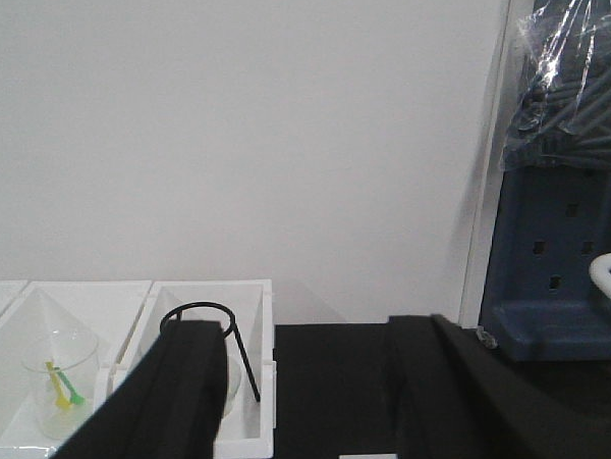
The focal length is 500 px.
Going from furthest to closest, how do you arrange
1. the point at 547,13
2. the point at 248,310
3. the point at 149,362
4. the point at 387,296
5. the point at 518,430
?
the point at 387,296
the point at 248,310
the point at 547,13
the point at 149,362
the point at 518,430

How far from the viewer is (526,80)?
0.588m

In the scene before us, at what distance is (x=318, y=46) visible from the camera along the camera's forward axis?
0.624 meters

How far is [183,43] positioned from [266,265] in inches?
12.71

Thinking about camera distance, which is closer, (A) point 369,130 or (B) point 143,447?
(B) point 143,447

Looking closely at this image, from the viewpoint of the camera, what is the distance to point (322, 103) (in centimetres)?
65.1

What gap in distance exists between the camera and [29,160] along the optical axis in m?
0.660

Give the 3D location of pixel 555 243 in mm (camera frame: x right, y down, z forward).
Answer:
(353, 20, 715)

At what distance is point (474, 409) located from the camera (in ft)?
0.276

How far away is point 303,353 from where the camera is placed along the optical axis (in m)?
0.718

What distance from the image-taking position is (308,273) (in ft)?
2.455

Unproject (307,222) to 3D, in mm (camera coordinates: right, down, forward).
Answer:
(2, -9, 716)

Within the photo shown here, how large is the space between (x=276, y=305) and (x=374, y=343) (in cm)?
15.6

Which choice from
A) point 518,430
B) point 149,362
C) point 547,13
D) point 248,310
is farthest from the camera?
point 248,310

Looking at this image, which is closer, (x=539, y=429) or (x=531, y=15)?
(x=539, y=429)

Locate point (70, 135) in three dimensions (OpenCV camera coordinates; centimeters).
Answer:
(-30.4, -12.2, 65.0)

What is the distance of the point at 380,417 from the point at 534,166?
1.245 feet

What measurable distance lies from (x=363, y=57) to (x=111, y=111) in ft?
1.078

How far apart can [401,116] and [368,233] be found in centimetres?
17.1

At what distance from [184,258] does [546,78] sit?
0.523m

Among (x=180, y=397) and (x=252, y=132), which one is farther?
(x=252, y=132)

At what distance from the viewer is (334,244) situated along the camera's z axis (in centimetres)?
73.1

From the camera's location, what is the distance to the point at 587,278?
74.1 cm
